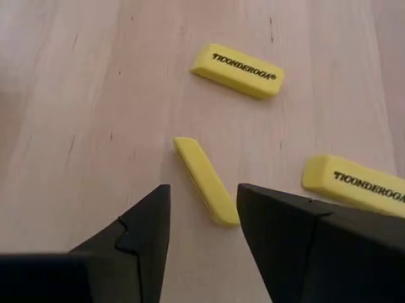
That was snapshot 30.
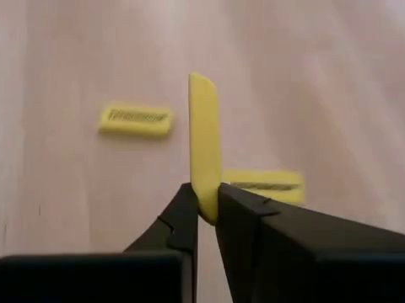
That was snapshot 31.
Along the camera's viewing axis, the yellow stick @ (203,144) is 0.11m out.
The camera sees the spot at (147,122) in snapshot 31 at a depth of 0.20m.
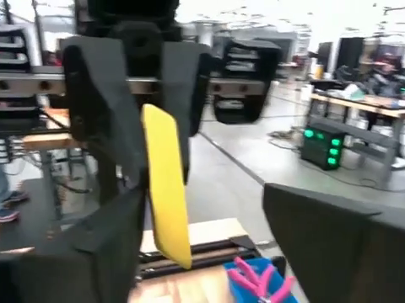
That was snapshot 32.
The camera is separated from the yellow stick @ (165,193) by 0.10m.
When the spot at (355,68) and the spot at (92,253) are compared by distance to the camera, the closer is the spot at (92,253).
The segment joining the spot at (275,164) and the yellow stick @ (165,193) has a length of 3.59m.
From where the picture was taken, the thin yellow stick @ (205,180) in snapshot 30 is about 0.15m away.
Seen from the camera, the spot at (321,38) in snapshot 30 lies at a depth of 0.20m.
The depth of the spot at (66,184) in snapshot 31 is 0.19m.
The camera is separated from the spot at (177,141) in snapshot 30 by 0.16m.
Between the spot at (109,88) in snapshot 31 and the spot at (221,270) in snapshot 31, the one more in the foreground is the spot at (221,270) in snapshot 31.
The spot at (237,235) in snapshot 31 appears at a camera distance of 0.07m.
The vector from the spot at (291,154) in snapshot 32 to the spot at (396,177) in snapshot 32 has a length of 1.20m.
